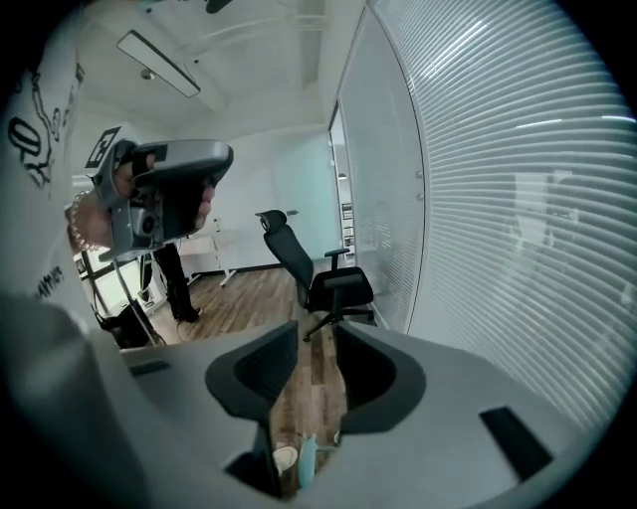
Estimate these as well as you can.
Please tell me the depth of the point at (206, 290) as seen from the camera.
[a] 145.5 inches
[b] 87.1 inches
b
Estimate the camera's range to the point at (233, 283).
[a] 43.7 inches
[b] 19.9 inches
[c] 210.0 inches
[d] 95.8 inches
d
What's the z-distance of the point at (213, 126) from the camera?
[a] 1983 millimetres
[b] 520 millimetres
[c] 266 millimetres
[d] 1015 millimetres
a
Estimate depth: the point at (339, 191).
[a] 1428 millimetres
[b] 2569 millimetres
b
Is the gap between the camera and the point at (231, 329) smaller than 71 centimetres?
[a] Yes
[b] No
b
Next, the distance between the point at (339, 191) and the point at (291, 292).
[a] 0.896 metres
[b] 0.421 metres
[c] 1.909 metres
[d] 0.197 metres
c
